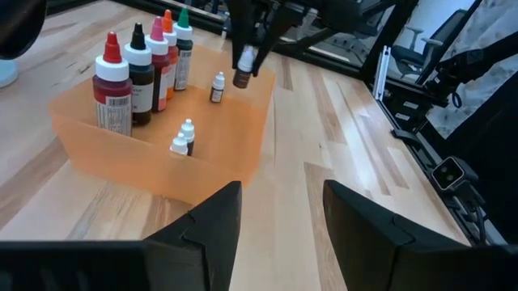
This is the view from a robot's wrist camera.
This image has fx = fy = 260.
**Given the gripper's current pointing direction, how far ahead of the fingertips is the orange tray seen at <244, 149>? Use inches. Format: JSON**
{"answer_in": 10}

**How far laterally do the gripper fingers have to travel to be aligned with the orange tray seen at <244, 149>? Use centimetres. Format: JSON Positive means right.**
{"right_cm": -3}

